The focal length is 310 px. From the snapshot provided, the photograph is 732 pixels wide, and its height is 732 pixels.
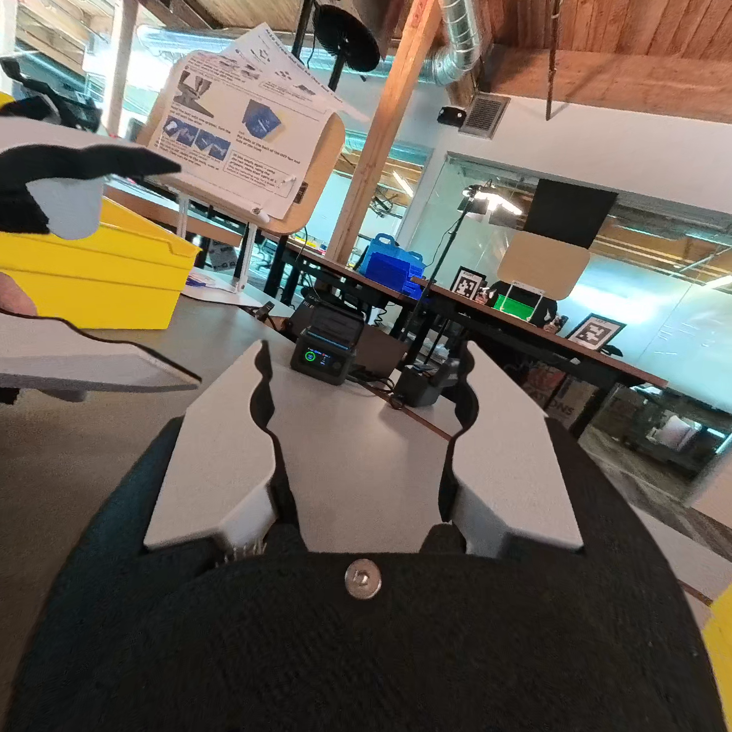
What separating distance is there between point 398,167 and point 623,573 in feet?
16.135

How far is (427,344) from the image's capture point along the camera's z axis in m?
4.101

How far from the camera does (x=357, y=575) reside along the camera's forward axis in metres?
0.052

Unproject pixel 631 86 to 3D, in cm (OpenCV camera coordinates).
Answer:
(242.5, -255.7, 280.8)

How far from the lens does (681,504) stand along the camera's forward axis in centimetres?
290.1

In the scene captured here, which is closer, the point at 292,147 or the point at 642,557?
the point at 642,557

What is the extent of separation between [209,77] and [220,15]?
21.590 feet

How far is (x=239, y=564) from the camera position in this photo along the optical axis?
5.2cm

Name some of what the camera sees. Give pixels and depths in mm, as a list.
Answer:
- yellow bin [119, 285]: 286 mm
- instruction board [245, 138]: 539 mm
- black power station [328, 348]: 392 mm
- small black charger [419, 386]: 444 mm

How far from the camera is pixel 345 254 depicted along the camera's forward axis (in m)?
3.012

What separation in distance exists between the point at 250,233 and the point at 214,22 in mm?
7033

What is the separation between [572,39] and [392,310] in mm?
3124

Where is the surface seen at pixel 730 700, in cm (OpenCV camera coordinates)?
(17.2, 15.8, 14.5)

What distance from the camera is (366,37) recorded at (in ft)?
5.453

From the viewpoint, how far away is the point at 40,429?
0.581 ft

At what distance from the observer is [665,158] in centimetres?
278.5

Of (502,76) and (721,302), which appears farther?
(502,76)

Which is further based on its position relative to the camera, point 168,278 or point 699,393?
point 699,393
